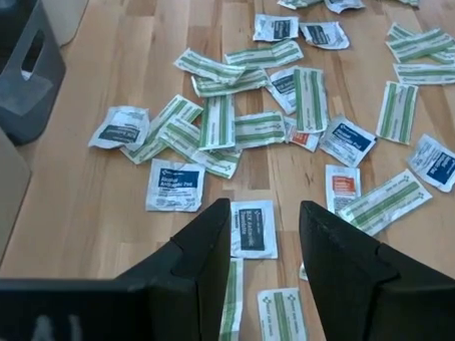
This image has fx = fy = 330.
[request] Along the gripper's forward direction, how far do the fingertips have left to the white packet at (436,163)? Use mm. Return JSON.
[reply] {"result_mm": 205}
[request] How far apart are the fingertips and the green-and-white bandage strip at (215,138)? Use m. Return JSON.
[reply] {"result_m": 0.212}
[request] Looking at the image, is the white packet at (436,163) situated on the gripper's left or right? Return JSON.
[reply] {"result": "right"}
